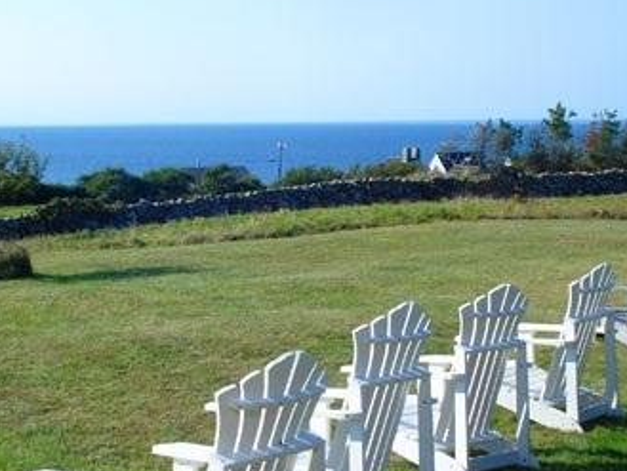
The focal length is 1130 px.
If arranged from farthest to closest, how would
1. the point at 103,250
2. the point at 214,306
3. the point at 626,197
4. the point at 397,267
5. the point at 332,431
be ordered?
the point at 626,197 > the point at 103,250 > the point at 397,267 > the point at 214,306 > the point at 332,431

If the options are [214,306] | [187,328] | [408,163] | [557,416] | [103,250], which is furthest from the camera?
[408,163]

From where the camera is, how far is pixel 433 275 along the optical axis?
14724 mm

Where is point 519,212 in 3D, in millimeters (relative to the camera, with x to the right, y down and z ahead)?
(4492, -492, 24943)

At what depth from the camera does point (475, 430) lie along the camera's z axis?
634cm

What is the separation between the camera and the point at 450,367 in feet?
21.6

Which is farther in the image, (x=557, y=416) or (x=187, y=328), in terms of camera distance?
(x=187, y=328)

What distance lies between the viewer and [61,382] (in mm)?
8373

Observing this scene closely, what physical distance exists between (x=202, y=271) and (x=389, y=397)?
11058 mm

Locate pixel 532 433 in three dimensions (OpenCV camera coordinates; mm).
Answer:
(1396, 1265, 7228)

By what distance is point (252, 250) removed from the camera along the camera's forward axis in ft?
63.3

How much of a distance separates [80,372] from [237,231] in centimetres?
1422

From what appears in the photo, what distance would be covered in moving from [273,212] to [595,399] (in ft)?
69.4

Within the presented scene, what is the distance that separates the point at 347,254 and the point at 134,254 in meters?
3.95

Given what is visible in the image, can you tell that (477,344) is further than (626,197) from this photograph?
No

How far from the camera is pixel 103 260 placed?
61.3 feet

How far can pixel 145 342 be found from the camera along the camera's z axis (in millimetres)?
9719

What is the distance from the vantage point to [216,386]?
27.7ft

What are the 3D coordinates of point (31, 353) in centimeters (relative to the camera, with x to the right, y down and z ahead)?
(-236, 99, 934)

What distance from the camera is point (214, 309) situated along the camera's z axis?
11970mm

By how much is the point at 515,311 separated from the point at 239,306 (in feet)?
20.5

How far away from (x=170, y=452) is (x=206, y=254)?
1478 centimetres

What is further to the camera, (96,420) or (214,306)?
(214,306)
